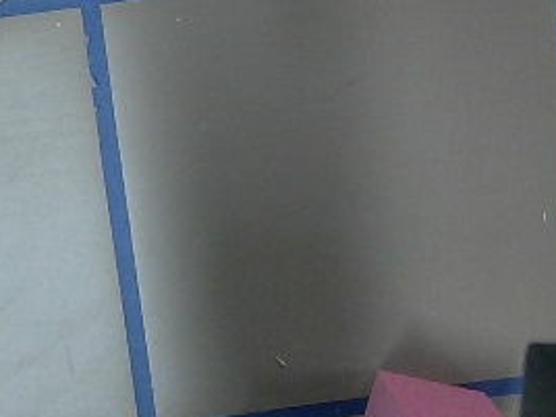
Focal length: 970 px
[INFO] viewer distance to pixel [492, 384]: 0.549 meters
[INFO] depth of pixel [249, 262]: 0.516 meters
[INFO] pixel [137, 113] depth: 0.491 meters
[INFO] Euclidean pixel [137, 113]–pixel [249, 262]: 0.099 meters
